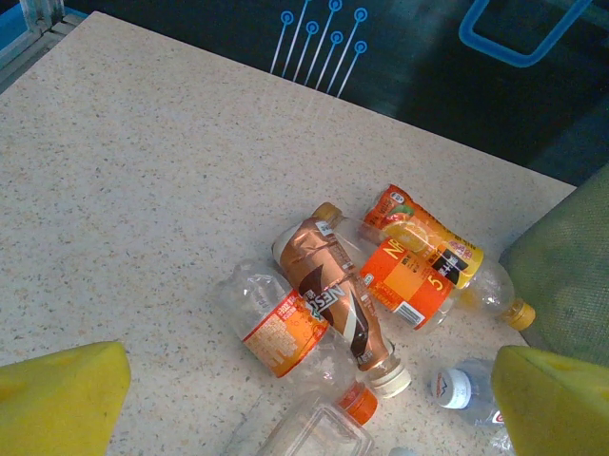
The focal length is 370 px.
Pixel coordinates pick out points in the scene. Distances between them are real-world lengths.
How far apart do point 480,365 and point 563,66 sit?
0.454m

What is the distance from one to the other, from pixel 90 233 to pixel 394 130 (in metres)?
0.450

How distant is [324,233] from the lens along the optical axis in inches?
12.77

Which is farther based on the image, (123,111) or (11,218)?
(123,111)

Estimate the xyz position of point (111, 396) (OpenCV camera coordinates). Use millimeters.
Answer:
(-46, 40, 87)

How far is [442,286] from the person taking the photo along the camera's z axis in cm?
33.6

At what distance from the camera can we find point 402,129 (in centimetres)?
59.4

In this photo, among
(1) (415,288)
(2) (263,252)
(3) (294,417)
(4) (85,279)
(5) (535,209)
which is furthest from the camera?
(5) (535,209)

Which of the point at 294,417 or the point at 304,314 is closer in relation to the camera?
the point at 294,417

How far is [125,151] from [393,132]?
1.270 feet

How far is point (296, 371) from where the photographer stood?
0.273 m

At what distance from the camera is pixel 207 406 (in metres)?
0.275

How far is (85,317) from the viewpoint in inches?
11.11

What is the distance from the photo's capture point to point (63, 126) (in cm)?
38.0

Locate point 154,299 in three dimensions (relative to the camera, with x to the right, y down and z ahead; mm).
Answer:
(-125, 60, 308)

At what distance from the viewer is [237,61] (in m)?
0.556

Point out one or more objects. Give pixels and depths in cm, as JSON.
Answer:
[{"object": "orange-labelled bottle", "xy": [404, 282], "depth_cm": 33.7}, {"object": "brown bottle", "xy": [333, 290], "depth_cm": 30.8}]

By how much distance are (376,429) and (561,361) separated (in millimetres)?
265
